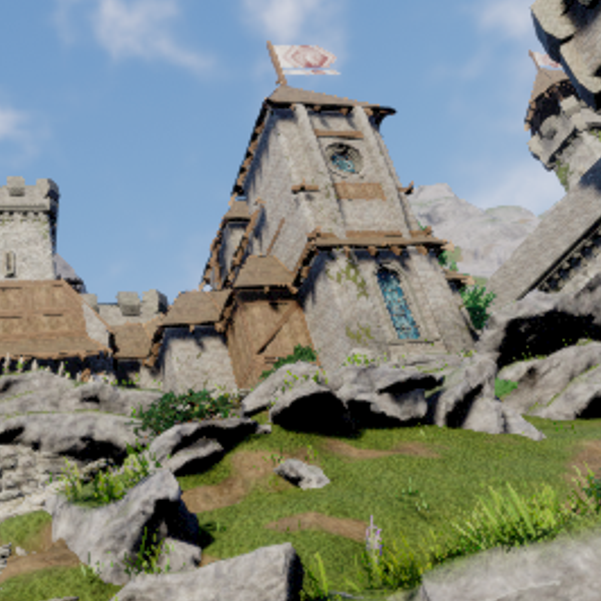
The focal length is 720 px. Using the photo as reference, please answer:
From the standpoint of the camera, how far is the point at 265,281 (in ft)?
112

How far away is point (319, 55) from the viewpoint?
149ft

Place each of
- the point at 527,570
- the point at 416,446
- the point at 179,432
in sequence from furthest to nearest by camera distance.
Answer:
the point at 416,446, the point at 179,432, the point at 527,570

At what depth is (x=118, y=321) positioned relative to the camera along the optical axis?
5092 cm

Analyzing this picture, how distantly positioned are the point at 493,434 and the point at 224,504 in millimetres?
8272

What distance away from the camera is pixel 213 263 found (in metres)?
44.8

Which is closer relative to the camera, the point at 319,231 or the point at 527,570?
the point at 527,570

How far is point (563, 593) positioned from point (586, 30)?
19.1 meters

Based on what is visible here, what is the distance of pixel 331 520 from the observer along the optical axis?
43.1 ft

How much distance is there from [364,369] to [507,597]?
1225 cm

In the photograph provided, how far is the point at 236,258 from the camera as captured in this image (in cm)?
4147

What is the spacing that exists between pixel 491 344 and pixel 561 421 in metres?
4.74

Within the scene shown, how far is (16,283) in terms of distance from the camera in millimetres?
33499

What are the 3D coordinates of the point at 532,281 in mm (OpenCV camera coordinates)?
(13549, -977, 43470)

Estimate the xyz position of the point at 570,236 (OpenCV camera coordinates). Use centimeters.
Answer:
(1470, -338, 4066)

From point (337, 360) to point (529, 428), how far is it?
41.4ft

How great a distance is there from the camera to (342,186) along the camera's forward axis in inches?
1394

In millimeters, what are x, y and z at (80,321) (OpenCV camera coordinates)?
(-10415, 1099, 33523)

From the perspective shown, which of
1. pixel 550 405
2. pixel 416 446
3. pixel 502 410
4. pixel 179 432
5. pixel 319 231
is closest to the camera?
pixel 179 432

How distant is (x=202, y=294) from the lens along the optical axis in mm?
38165

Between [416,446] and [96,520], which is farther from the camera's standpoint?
[416,446]

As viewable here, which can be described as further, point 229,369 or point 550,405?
point 229,369

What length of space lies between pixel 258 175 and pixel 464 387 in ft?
73.1
